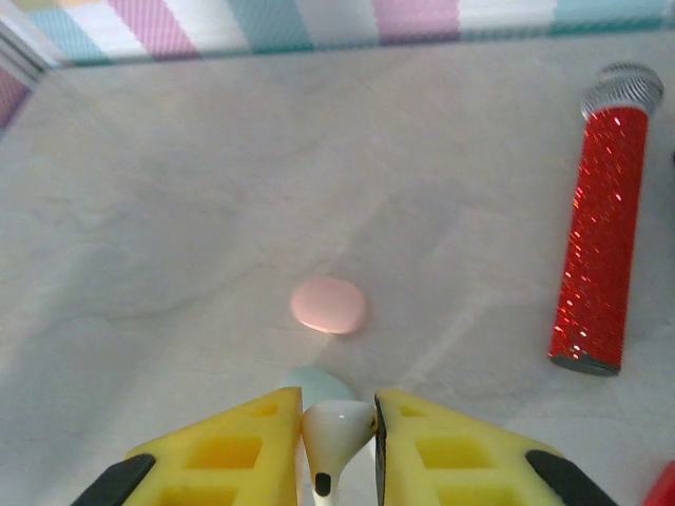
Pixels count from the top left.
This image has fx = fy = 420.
Q: Need depth of the red glitter microphone near (601, 242) from the camera.
A: 26.5 cm
Q: Would pixel (157, 225) be more than 60 cm from the camera in this shot?
A: no
Q: Is it more than 20 cm from the camera to the white earbud near (338, 427)?
A: no
Q: What depth would a depth sensor at the camera report for pixel (255, 248)?
A: 39.3 cm
Q: How far would I have to move to get from pixel (569, 199) to the pale green case near (314, 382) in a straight line?
A: 23.9 cm
Q: Say how much deeper pixel (219, 96) sits than pixel (645, 296).
A: 22.6 cm
Q: How much distance separates the camera from the pale green case near (314, 382)?
A: 29.6 cm
Q: What distance is the pink case near (329, 306) from the camera at?
A: 31.8 cm
